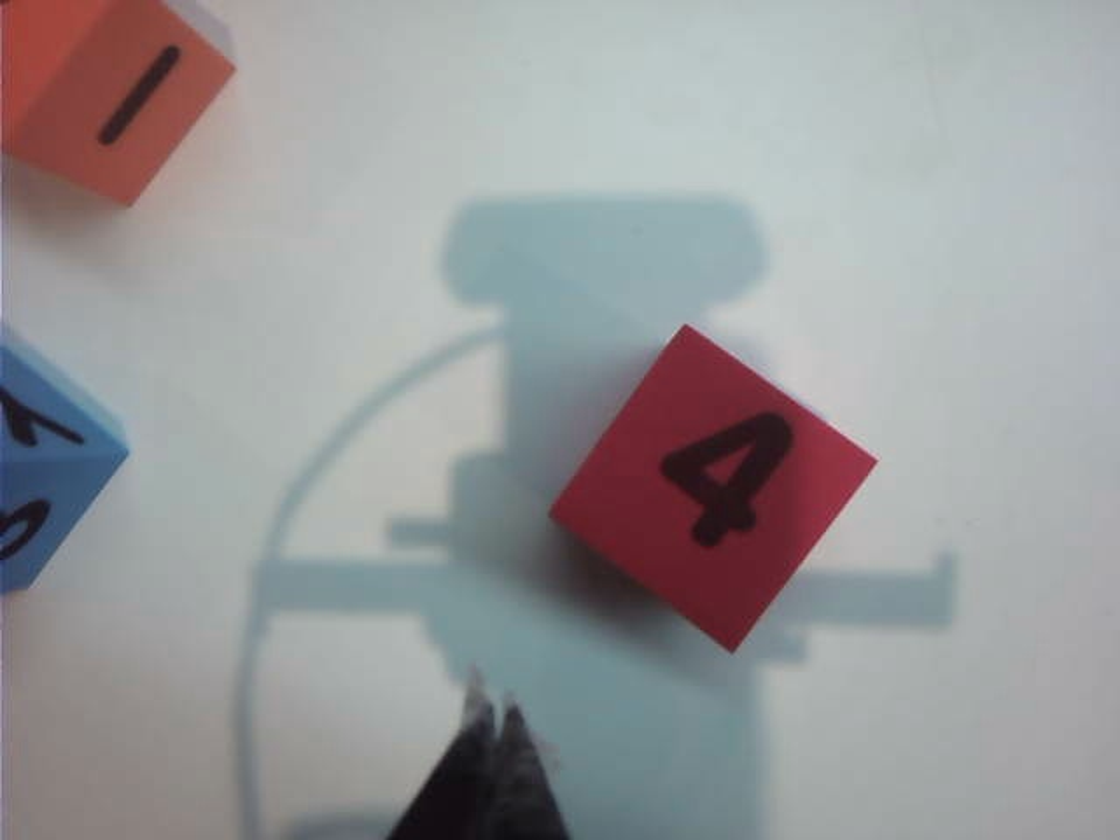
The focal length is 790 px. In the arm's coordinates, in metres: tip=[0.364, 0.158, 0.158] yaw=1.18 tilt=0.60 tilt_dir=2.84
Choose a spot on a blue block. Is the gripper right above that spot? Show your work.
Blue block: at (63, 447)
Where the gripper would land: (571, 572)
Gap right in the image ≈ -0.130 m
Gap up in the image ≈ 0.032 m
Image right, in the arm's axes = (cos(yaw), sin(yaw)) = (cos(1.18), sin(1.18)) = (0.381, 0.925)
Image up, in the arm's axes = (-sin(yaw), cos(yaw)) = (-0.925, 0.381)
Move = gap right * image right + gap up * image up = -0.130 * (0.381, 0.925) + 0.032 * (-0.925, 0.381) = (-0.079, -0.108) m
New position = tip + move = (0.364, 0.158) + (-0.079, -0.108) = (0.285, 0.050) m
Length of the move = sqrt((-0.079)^2 + (-0.108)^2) = 0.134 m
Lined up (within 0.02 m)? 0.134 >= 0.02, so no
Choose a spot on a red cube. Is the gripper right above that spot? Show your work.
Red cube: at (713, 482)
Where the gripper would land: (571, 572)
Gap right in the image ≈ 0.033 m
Gap up in the image ≈ 0.027 m
Image right, in the arm's axes = (cos(yaw), sin(yaw)) = (cos(1.18), sin(1.18)) = (0.381, 0.925)
Image up, in the arm's axes = (-sin(yaw), cos(yaw)) = (-0.925, 0.381)
Move = gap right * image right + gap up * image up = 0.033 * (0.381, 0.925) + 0.027 * (-0.925, 0.381) = (-0.012, 0.041) m
New position = tip + move = (0.364, 0.158) + (-0.012, 0.041) = (0.352, 0.199) m
Length of the move = sqrt((-0.012)^2 + 0.041^2) = 0.043 m
Lined up (within 0.02 m)? 0.043 >= 0.02, so no
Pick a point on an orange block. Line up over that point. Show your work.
Orange block: at (111, 79)
Where the gripper would land: (571, 572)
Gap right in the image ≈ -0.110 m
Gap up in the image ≈ 0.120 m
Image right, in the arm's axes = (cos(yaw), sin(yaw)) = (cos(1.18), sin(1.18)) = (0.381, 0.925)
Image up, in the arm's axes = (-sin(yaw), cos(yaw)) = (-0.925, 0.381)
Move = gap right * image right + gap up * image up = -0.110 * (0.381, 0.925) + 0.120 * (-0.925, 0.381) = (-0.153, -0.056) m
New position = tip + move = (0.364, 0.158) + (-0.153, -0.056) = (0.211, 0.102) m
Length of the move = sqrt((-0.153)^2 + (-0.056)^2) = 0.163 m
Lined up before moving (within 0.02 m)? 0.163 >= 0.02, so no
